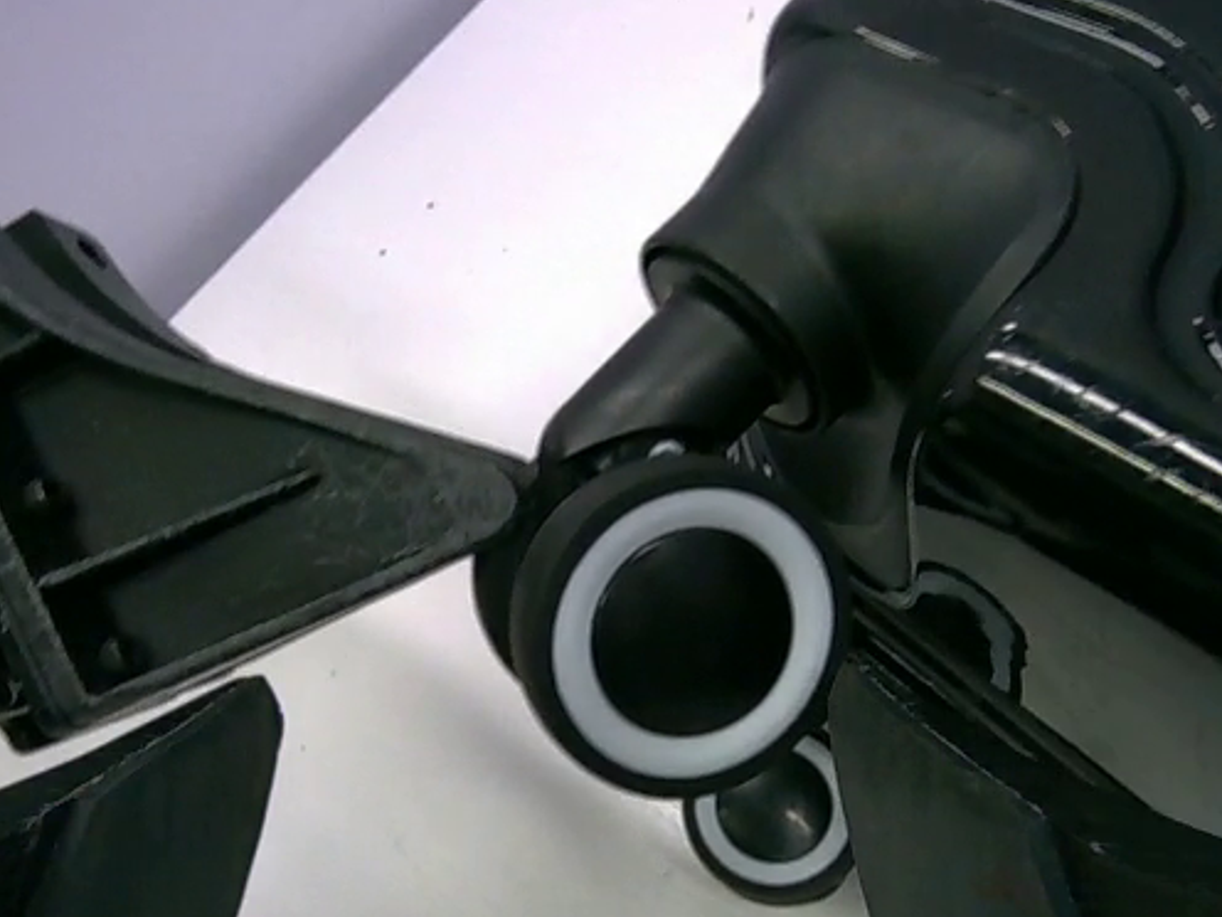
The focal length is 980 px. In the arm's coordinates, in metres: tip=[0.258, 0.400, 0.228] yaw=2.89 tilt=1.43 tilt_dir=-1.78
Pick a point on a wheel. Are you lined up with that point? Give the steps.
Wheel: at (693, 624)
Spot straight below the gripper: (552, 697)
Error right in the image ≈ 0.023 m
Error up in the image ≈ 0.008 m
Image right, in the arm's axes = (cos(yaw), sin(yaw)) = (cos(2.89), sin(2.89)) = (-0.969, 0.249)
Image up, in the arm's axes = (-sin(yaw), cos(yaw)) = (-0.249, -0.969)
Move = error right × image right + error up × image up = 0.023 × (-0.969, 0.249) + 0.008 × (-0.249, -0.969) = (-0.024, -0.002) m
Target = tip + move = (0.258, 0.400) + (-0.024, -0.002) = (0.234, 0.398) m
Length of the move = √((-0.024)² + (-0.002)²) = 0.024 m
Lined up (within 0.02 m)? 0.024 ≥ 0.02, so no
